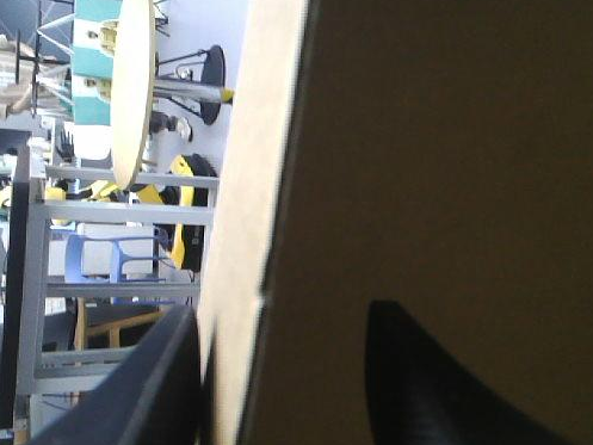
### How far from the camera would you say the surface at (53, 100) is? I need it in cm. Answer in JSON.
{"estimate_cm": 319}

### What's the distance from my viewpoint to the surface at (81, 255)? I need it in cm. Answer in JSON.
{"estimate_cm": 375}

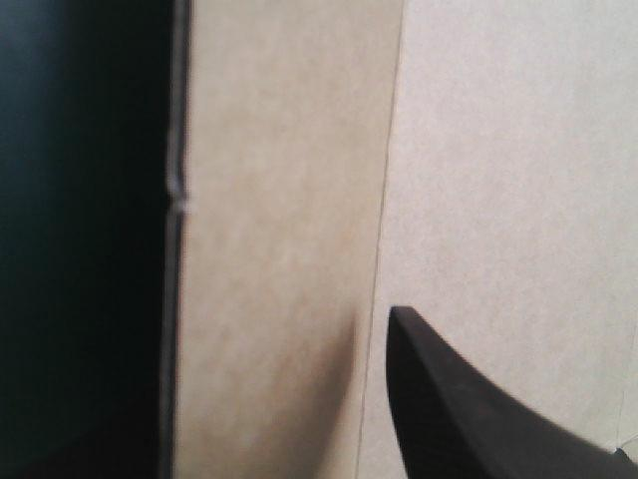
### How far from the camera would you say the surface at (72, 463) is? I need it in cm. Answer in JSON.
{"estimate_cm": 6}

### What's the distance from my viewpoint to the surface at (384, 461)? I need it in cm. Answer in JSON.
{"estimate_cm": 17}

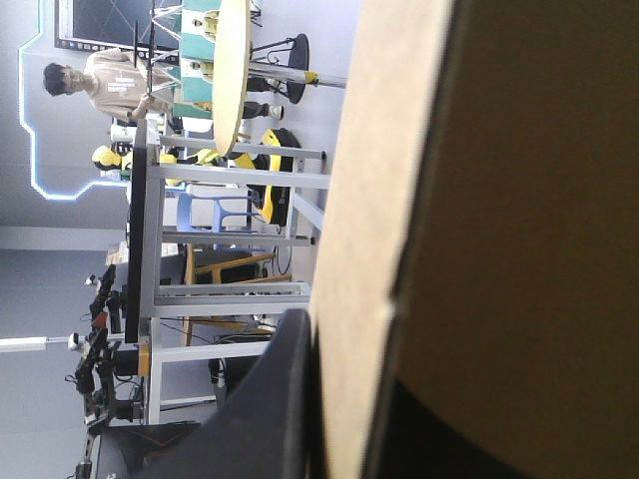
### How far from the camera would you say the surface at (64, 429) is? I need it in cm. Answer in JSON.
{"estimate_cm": 298}

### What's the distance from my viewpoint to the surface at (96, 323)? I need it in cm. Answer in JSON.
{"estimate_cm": 197}

